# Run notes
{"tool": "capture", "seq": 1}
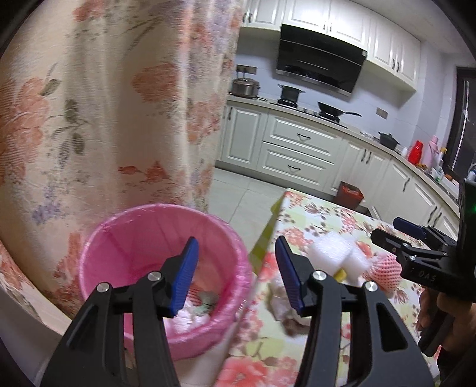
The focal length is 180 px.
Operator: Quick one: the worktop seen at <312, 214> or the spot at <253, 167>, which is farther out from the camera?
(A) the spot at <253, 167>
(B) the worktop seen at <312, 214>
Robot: A
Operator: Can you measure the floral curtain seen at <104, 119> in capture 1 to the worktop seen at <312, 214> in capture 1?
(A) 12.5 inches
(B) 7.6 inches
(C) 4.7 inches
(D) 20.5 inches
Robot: D
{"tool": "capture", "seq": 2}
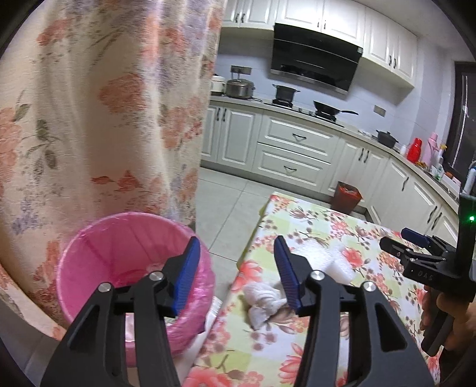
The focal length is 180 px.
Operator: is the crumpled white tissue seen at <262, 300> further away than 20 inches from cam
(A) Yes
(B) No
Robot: B
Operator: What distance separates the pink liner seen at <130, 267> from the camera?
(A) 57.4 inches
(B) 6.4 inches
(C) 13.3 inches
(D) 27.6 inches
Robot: C
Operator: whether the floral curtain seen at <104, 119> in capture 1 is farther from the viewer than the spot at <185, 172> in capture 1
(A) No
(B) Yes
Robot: A
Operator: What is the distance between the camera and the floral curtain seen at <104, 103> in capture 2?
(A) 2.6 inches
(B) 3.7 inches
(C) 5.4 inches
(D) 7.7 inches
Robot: D
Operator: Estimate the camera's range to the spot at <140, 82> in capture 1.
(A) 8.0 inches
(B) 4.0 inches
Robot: A
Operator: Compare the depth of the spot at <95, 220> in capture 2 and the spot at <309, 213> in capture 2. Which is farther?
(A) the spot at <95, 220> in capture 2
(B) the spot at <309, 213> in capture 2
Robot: B
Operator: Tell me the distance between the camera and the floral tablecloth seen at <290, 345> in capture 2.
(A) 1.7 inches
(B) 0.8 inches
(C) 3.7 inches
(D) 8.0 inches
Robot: D
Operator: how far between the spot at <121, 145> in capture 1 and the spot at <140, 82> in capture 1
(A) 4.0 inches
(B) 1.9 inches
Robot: A
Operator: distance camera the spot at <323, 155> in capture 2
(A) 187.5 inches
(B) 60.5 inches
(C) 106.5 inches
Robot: B
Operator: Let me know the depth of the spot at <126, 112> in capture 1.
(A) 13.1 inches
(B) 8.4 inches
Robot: B
